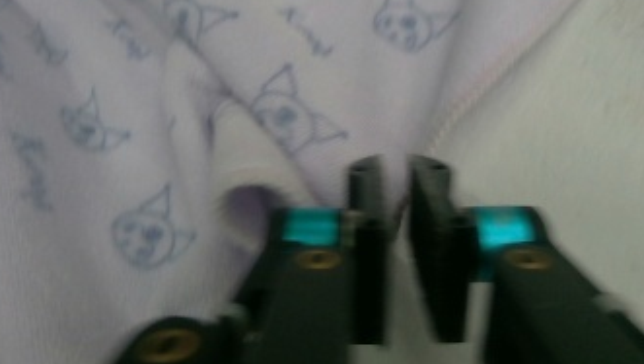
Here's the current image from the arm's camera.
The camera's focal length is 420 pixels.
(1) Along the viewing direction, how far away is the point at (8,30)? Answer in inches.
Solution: 6.9 inches
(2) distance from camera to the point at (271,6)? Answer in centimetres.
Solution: 15.8 centimetres
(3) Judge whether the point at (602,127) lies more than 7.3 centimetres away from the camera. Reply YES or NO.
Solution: YES
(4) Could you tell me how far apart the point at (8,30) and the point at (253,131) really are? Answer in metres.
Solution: 0.123 metres
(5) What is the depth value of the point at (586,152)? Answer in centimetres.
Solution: 11.3 centimetres
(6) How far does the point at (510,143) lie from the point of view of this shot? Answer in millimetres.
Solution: 119 millimetres
